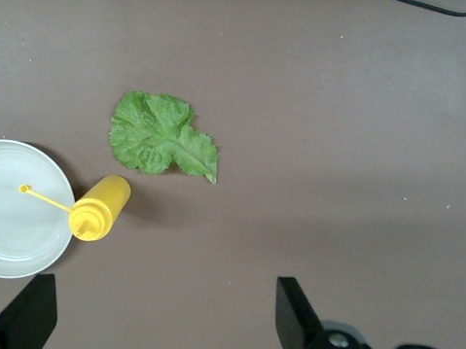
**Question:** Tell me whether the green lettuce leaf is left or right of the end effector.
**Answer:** Left

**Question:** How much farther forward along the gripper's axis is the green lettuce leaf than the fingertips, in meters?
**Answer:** About 0.371 m

